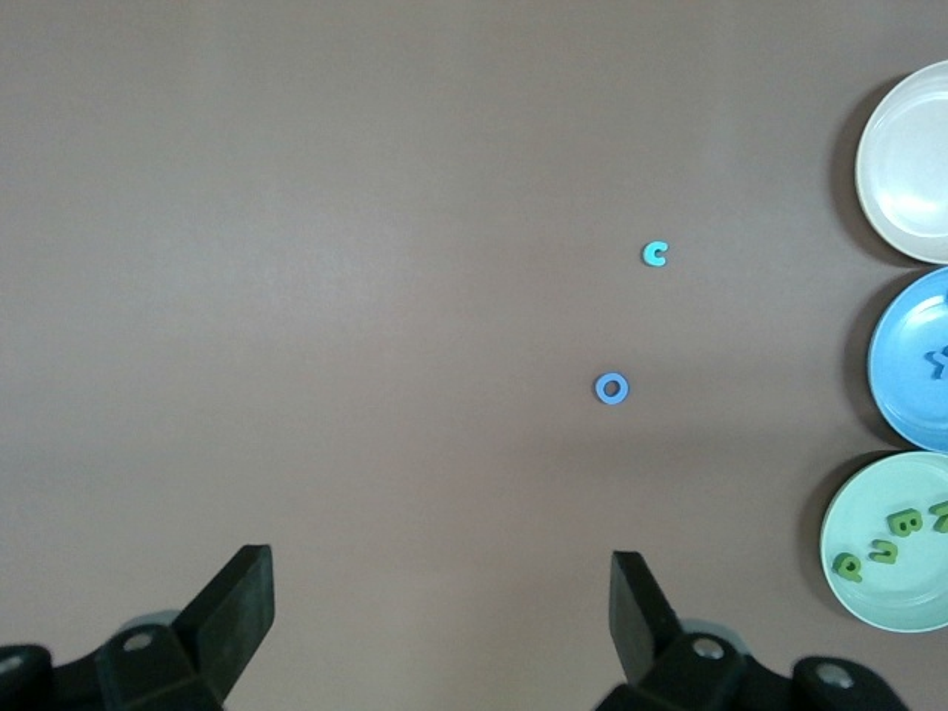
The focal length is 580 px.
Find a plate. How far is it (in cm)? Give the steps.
Location: (899, 591)
Endpoints: (884, 459), (884, 628)
Size in pixels = 628 - 459 = 169 px
Actual size ≈ 18.5 cm
Distance from the camera = focal length × actual size / size in pixels = 580 × 18.5 / 169 = 63.5 cm
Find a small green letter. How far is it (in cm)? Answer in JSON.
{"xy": [848, 566], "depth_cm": 61.7}
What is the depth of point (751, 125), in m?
0.586
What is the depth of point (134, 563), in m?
0.629
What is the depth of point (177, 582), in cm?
63.1
